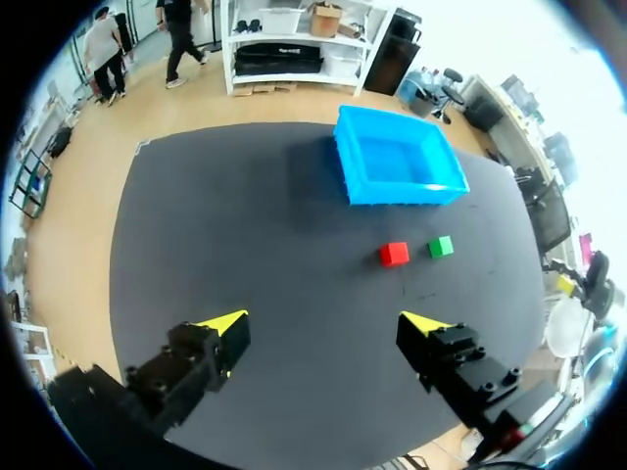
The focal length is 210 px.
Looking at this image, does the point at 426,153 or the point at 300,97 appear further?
the point at 300,97

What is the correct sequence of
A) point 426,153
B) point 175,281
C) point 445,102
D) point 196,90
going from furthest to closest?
point 445,102, point 196,90, point 426,153, point 175,281

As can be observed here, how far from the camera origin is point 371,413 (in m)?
0.226

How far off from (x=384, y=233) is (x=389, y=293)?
9.4cm

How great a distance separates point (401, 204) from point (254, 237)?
249mm

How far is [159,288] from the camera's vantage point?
220 mm

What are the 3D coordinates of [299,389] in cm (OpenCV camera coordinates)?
(-3.2, 20.4, 22.6)

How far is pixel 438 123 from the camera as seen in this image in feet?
5.457

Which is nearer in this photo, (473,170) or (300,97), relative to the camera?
(473,170)

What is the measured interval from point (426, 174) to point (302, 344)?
1.274 feet

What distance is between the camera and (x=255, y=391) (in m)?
0.210

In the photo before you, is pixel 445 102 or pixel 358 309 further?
pixel 445 102

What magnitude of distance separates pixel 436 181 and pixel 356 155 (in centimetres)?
21.9

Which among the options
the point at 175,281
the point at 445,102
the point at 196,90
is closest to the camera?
the point at 175,281

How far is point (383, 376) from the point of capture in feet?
0.817

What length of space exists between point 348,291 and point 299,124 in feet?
1.044

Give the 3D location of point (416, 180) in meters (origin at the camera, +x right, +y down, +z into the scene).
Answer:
(0.184, -0.116, 0.364)

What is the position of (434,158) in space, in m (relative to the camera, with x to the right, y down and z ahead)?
(0.238, -0.174, 0.370)

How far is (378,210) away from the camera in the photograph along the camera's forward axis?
1.077 feet

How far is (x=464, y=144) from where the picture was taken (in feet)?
5.487

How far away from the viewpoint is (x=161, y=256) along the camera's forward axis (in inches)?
9.26

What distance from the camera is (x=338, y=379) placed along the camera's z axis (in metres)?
0.239

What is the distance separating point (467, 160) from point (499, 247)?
0.844 feet
